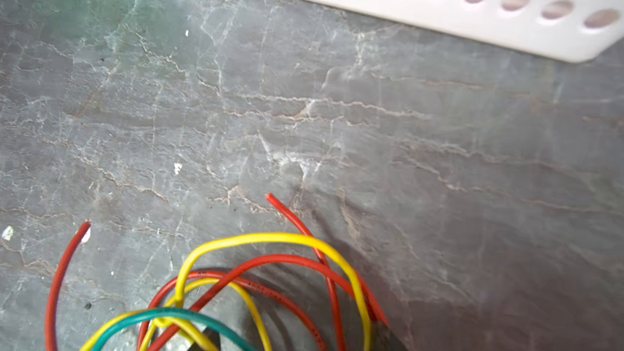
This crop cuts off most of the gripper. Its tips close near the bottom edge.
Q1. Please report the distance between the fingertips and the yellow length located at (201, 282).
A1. 0.049 meters

